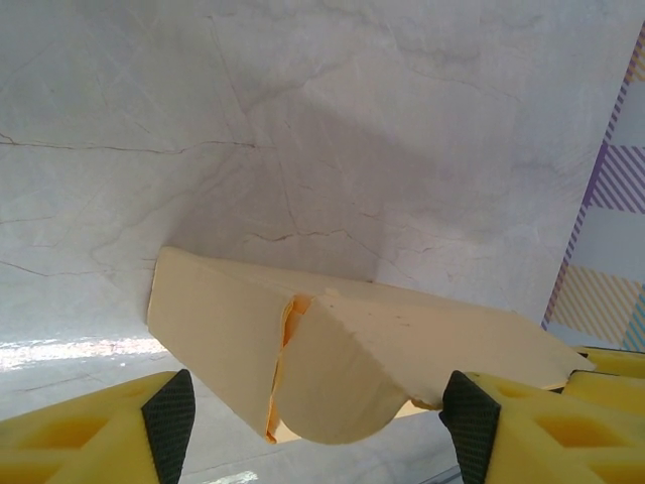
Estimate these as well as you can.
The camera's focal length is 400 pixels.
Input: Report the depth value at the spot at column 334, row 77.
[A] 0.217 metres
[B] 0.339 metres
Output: A
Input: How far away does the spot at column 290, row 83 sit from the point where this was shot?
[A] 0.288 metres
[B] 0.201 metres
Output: B
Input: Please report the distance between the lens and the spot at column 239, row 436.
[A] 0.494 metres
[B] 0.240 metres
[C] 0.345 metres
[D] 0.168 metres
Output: B
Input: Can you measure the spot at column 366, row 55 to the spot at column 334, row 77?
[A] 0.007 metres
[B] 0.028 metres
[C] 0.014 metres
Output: B
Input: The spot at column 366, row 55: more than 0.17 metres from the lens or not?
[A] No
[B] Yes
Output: B
